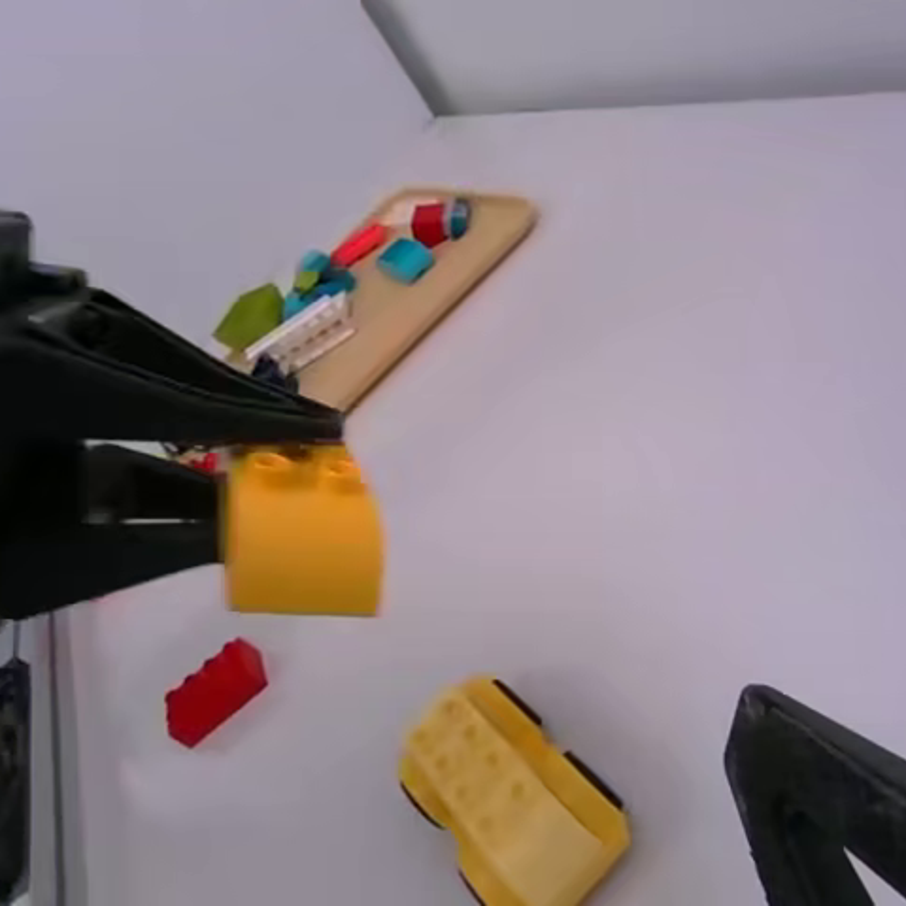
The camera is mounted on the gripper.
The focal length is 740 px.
<question>How far up or down in the gripper frame must the TCP shift to be aligned with the yellow block vehicle at (538, 825)?</question>
<answer>Down 14.7 cm</answer>
<question>Sideways move to line up with the yellow block vehicle at (538, 825), please.</question>
<answer>Right 5.8 cm</answer>
